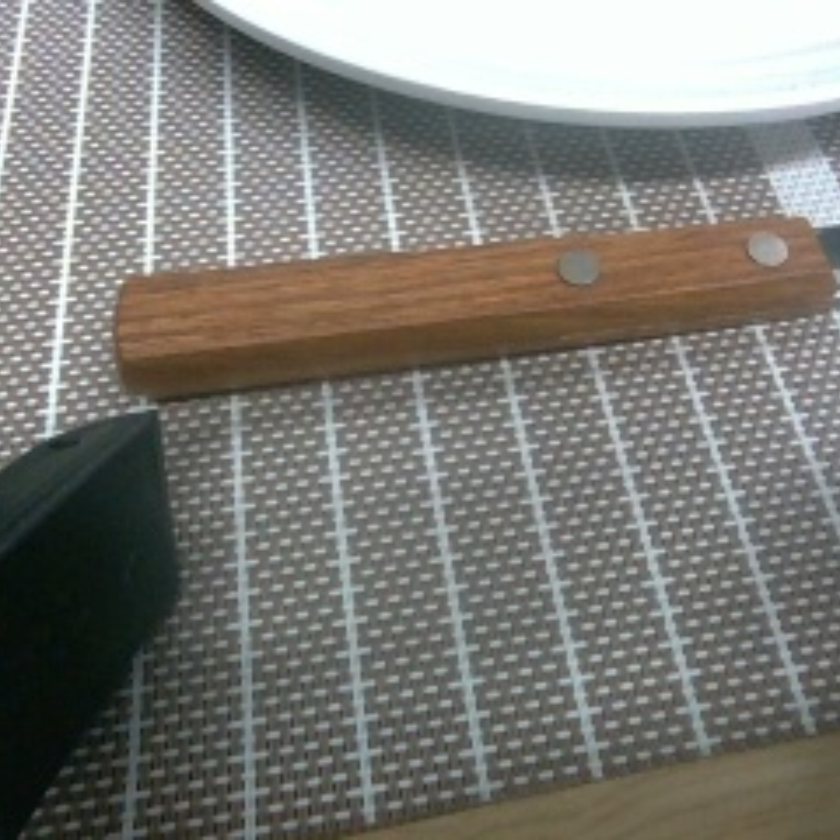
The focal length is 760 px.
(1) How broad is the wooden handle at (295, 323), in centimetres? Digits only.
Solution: 1.5
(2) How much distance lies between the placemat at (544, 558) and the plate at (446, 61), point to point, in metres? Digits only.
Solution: 0.075
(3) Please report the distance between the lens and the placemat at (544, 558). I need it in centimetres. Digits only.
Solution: 9.6
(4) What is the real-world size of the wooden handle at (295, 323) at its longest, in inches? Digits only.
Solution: 3.8
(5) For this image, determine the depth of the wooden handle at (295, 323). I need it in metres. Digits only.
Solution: 0.098
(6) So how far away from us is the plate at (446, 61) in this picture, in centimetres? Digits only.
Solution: 11.4
